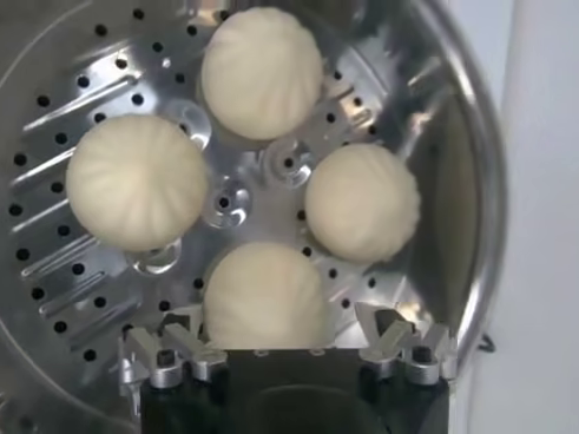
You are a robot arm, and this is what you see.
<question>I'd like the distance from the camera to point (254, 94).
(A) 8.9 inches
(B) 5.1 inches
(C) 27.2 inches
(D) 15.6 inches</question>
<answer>(A) 8.9 inches</answer>
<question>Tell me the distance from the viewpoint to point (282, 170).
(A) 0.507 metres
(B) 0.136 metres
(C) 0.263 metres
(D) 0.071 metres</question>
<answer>(C) 0.263 metres</answer>
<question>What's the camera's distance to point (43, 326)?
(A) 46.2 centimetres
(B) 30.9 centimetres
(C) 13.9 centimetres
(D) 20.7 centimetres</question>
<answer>(D) 20.7 centimetres</answer>
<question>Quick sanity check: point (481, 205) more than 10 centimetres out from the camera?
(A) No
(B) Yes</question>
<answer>(B) Yes</answer>
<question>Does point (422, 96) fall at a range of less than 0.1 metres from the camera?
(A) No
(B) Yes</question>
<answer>(A) No</answer>
